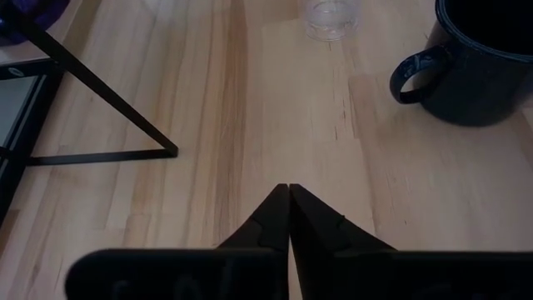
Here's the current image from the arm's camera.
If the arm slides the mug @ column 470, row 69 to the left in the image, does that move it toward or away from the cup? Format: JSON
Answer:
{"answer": "toward"}
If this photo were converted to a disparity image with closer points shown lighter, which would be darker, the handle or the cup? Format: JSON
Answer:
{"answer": "the cup"}
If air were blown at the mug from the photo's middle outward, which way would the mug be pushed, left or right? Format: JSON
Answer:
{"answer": "right"}
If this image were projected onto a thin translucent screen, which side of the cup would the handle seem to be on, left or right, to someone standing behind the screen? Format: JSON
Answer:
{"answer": "left"}
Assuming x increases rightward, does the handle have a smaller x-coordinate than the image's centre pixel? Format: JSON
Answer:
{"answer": "no"}
